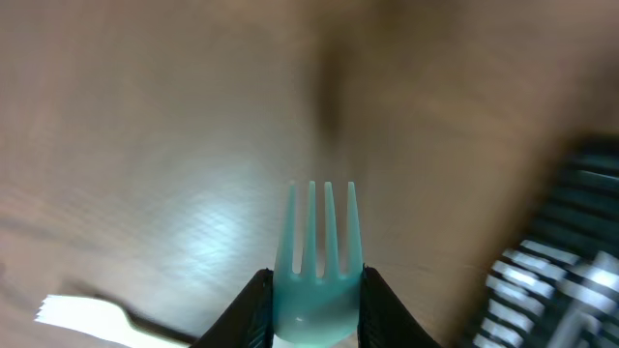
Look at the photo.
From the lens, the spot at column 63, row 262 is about 21.5 centimeters away.
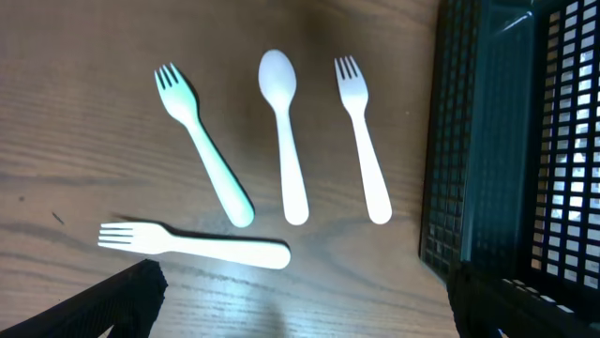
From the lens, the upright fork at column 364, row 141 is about 28.7 centimeters away.
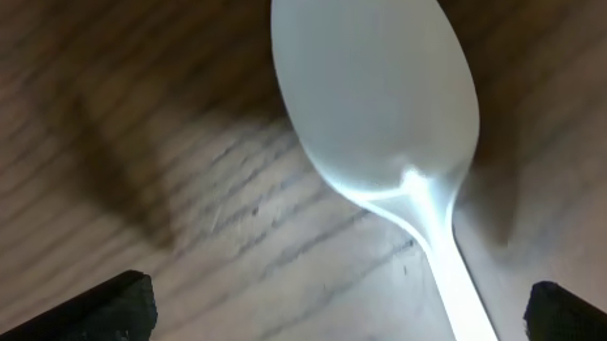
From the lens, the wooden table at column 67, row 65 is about 8.9 centimeters away.
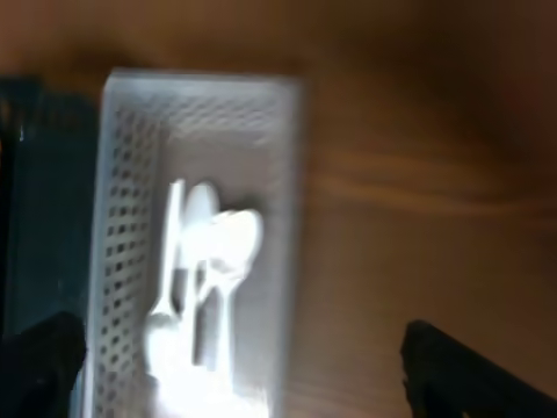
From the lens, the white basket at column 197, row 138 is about 31.4 centimeters away.
